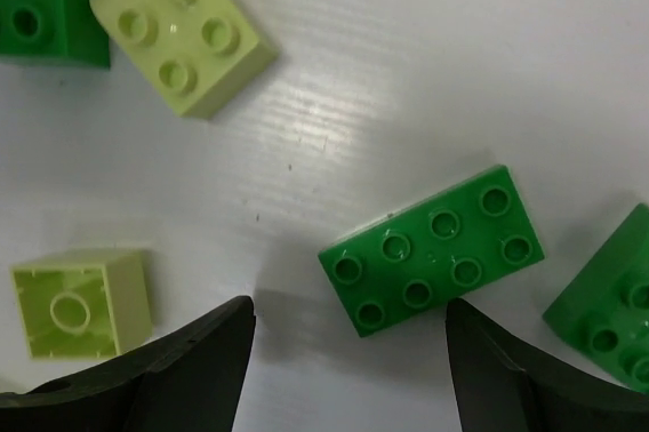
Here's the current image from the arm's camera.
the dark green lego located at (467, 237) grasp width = 1.2 inches.
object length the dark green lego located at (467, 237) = 2.4 inches.
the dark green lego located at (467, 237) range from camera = 5.2 inches.
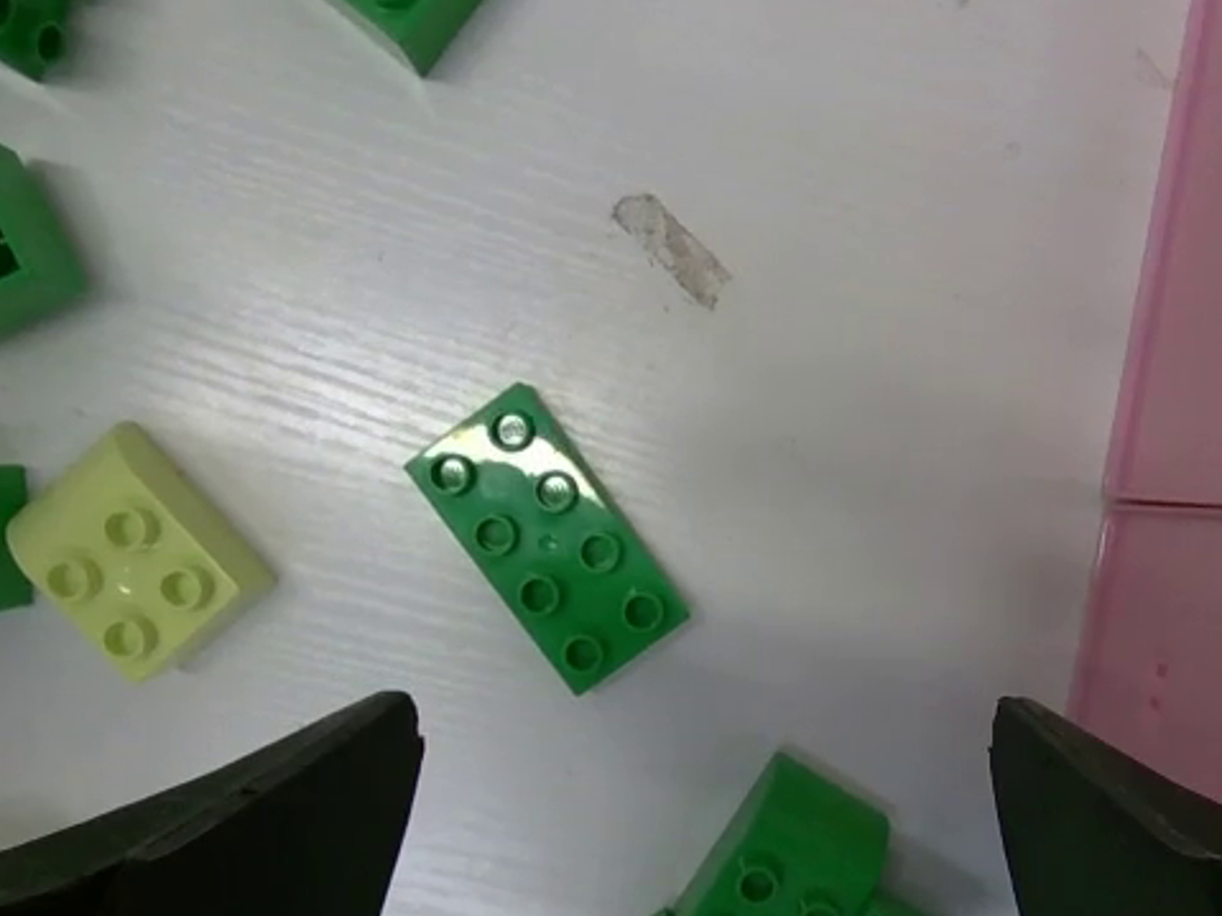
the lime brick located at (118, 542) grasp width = 1.7 inches.
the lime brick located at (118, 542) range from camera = 8.0 inches.
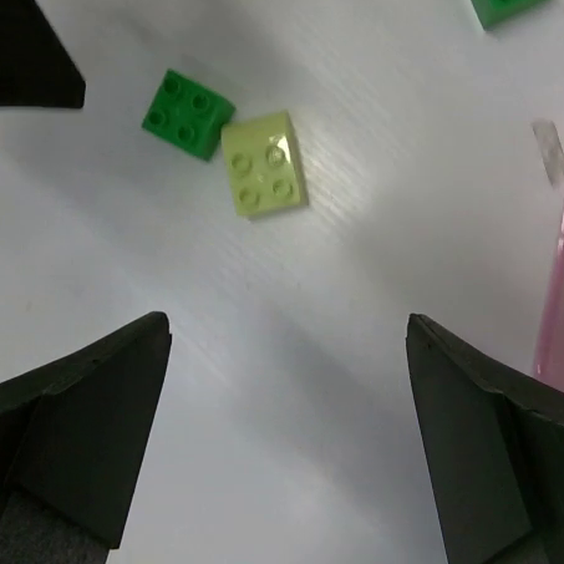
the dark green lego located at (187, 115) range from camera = 8.9 inches.
